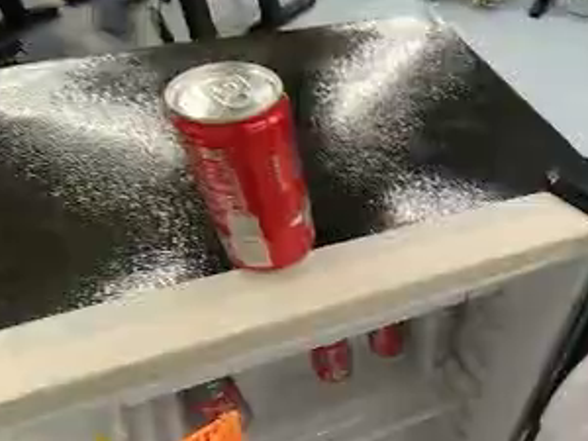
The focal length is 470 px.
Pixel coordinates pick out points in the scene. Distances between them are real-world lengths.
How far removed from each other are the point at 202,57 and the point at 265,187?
0.306 meters

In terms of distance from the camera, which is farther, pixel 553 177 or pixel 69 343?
pixel 553 177

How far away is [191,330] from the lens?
286 millimetres

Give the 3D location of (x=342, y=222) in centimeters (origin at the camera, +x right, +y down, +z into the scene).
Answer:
(3.3, 0.1, 34.1)

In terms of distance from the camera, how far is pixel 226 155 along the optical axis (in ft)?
0.872

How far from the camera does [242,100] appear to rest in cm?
27.0

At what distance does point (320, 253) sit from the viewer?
1.037 feet

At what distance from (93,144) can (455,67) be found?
332mm

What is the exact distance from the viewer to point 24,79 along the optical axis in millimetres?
540

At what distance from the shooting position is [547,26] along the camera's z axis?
255.1 cm

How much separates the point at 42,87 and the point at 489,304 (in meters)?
0.479

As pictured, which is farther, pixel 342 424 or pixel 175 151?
pixel 342 424

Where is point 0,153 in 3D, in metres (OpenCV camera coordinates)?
(-0.213, -0.043, 0.446)

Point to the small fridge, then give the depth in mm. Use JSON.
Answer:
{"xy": [257, 294], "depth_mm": 298}

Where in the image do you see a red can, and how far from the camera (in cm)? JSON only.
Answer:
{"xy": [251, 181], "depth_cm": 27.3}

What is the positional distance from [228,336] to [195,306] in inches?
1.20

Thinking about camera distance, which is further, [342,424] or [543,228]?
[342,424]

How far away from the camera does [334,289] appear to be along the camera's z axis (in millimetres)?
293

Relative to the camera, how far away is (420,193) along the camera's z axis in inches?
13.93
